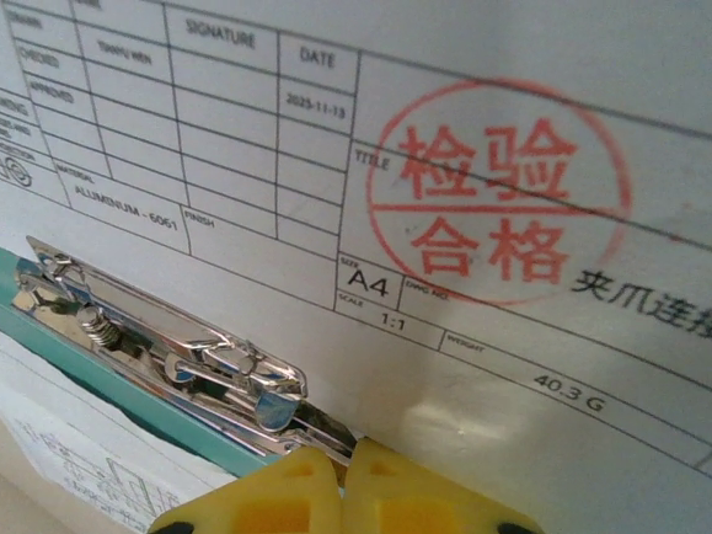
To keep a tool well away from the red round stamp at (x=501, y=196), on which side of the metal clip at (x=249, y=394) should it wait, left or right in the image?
left
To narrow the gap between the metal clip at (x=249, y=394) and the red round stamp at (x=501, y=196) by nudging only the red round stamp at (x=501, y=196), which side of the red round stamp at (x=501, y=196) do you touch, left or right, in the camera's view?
right
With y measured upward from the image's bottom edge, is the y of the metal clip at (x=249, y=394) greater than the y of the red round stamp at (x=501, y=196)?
no
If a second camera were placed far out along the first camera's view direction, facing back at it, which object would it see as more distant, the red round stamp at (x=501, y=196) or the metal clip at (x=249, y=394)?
the red round stamp
